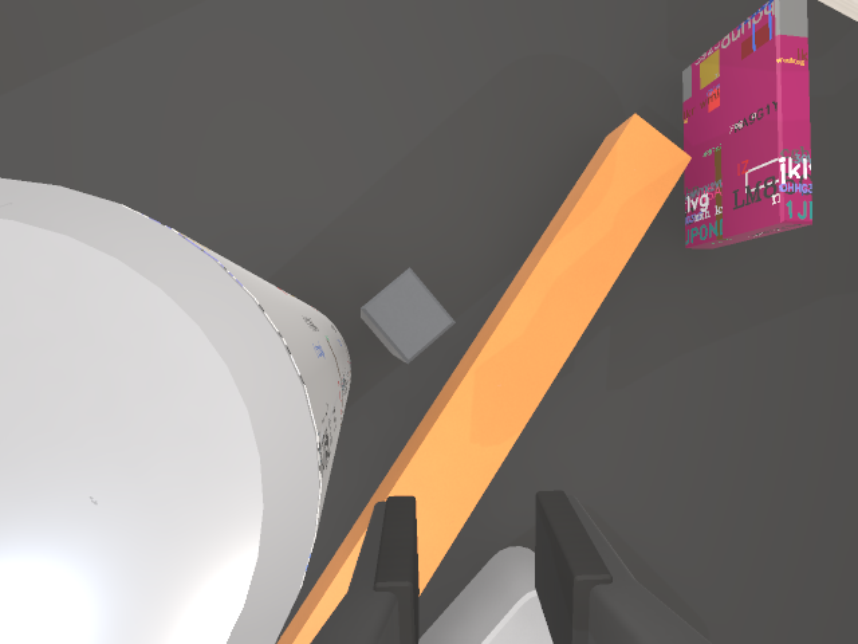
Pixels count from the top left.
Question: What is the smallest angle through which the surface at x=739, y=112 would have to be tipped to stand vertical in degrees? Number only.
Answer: 0

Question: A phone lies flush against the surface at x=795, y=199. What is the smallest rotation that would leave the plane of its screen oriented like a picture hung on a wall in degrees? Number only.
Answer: 90

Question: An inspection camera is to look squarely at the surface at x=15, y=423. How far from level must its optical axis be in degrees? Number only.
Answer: 90

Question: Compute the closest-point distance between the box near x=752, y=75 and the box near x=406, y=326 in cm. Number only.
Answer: 11.4

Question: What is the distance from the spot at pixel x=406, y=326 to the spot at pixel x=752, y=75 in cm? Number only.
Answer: 15.2

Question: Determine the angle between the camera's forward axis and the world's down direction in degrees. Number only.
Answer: 9

